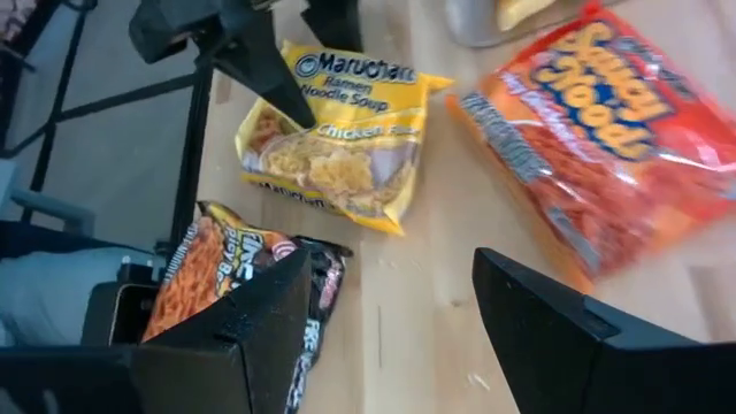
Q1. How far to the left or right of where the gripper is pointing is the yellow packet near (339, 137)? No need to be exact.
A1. left: 0.03 m

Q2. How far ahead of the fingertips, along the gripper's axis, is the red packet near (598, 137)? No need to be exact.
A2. about 0.09 m

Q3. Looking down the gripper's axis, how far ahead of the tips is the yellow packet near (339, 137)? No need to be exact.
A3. about 0.15 m

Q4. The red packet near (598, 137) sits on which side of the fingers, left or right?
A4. right

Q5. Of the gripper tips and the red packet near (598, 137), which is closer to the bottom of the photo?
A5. the gripper tips

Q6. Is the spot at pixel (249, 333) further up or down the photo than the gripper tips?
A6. down

